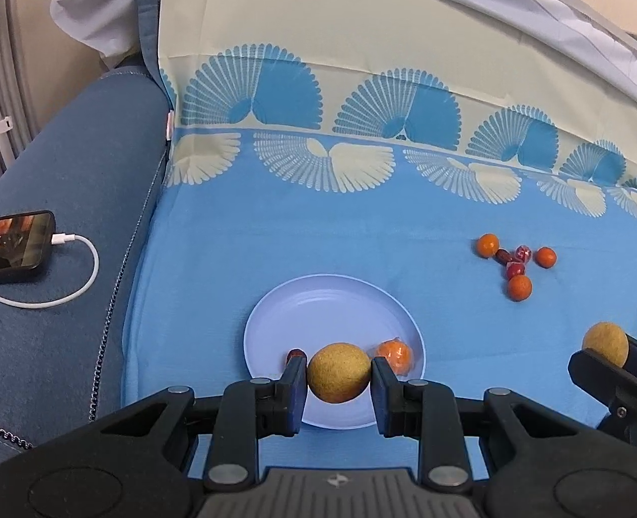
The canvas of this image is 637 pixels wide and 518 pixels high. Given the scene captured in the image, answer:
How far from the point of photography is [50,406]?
0.730ft

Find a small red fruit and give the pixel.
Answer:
(296,353)

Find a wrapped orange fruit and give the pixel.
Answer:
[395,354]

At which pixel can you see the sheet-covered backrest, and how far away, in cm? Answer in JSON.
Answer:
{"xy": [402, 84], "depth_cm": 67.6}

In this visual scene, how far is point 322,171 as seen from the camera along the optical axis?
674 mm

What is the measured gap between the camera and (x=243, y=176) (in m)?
0.64

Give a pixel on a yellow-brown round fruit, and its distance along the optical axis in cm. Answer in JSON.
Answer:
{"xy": [339, 372], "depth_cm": 13.4}

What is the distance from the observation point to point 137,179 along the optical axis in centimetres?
48.1

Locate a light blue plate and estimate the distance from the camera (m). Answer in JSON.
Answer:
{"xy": [322, 308], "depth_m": 0.453}

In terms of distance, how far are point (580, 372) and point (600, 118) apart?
958 mm

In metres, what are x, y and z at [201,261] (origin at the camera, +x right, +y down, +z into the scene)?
(-0.159, 0.002, 0.493)

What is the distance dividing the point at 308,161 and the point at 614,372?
63.0 centimetres

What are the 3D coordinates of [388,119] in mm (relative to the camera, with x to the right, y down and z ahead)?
(139, -284, 716)

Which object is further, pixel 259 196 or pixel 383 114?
pixel 383 114

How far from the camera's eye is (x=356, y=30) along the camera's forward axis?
1.986ft

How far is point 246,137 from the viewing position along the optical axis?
0.69 meters

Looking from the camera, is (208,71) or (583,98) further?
(583,98)

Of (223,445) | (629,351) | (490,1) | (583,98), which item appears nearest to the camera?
(223,445)

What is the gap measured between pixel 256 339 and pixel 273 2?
571 mm

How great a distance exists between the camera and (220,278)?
0.48 meters

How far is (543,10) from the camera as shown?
0.57 metres

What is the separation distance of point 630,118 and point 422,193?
0.74 metres
